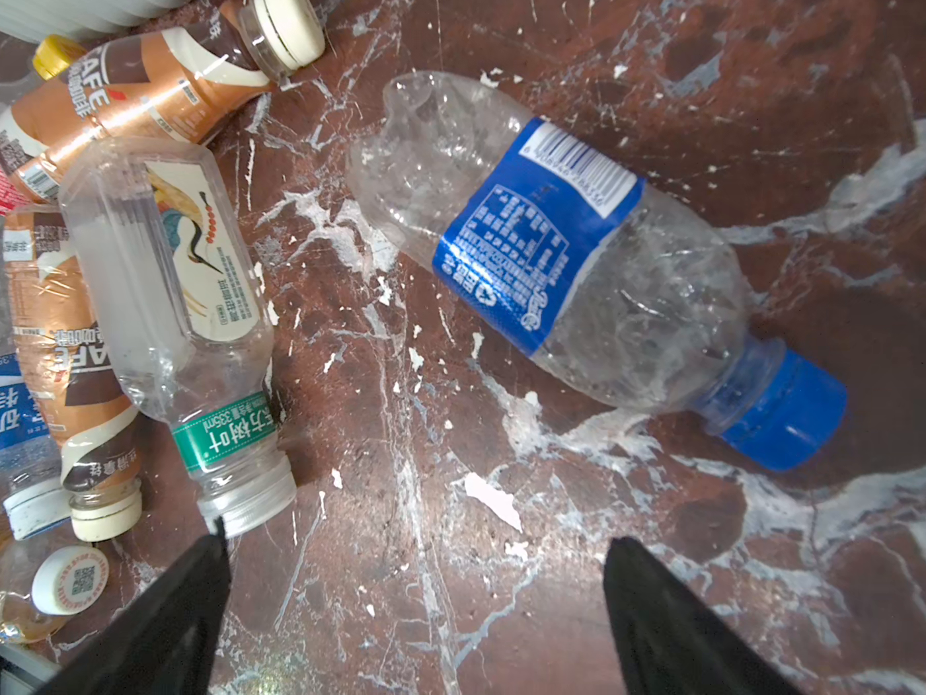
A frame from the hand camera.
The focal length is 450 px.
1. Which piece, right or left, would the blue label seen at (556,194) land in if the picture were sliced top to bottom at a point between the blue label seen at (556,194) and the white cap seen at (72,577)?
Right
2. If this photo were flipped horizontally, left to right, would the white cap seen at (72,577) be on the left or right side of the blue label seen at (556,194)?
Right
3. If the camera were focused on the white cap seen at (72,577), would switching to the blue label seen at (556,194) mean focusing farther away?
No
